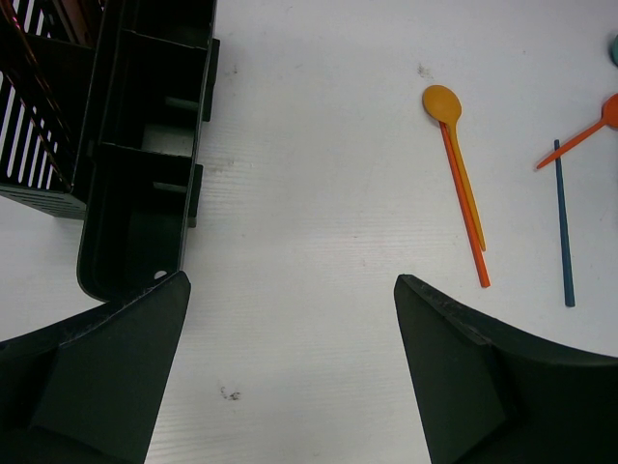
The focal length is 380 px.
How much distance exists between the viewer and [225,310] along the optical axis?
12.08 inches

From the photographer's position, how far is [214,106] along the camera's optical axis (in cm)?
32.1

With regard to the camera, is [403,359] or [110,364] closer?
[110,364]

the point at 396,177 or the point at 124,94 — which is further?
the point at 396,177

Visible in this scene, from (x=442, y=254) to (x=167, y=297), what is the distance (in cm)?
30.0

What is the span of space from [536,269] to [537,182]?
9.5 cm

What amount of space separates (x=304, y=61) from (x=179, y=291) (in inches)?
10.99

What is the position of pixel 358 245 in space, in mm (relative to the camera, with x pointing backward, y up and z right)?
(-345, -7, 49)

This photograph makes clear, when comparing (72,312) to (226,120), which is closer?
(72,312)

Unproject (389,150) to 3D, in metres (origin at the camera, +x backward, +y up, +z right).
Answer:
(-0.362, 0.084, 0.081)

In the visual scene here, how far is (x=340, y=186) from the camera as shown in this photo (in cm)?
34.5

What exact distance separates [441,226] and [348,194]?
10.2 centimetres

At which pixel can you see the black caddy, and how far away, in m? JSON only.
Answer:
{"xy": [144, 193], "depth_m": 0.293}

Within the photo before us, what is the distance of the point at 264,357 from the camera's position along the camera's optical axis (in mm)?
312

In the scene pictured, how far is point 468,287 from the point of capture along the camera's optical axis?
37.3cm

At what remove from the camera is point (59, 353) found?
74 millimetres

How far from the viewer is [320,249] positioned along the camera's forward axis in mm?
334

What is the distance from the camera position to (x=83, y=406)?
0.267ft
